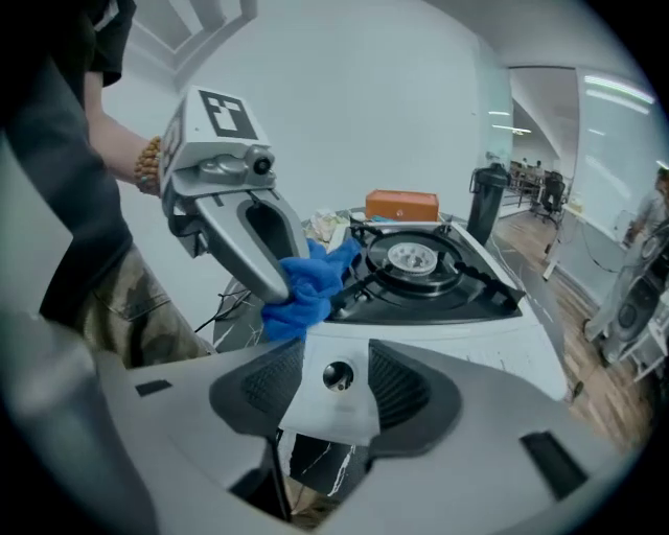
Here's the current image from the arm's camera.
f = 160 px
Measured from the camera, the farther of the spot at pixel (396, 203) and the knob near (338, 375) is the spot at pixel (396, 203).
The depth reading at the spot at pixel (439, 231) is 24.3 cm.
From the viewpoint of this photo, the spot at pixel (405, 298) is 15.5 cm away.
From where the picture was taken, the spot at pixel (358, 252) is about 21.3 cm away.
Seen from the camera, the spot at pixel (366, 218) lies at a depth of 56.0 cm.
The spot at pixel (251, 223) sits 14.8 cm from the camera.
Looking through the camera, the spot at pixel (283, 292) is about 11.2 cm away.
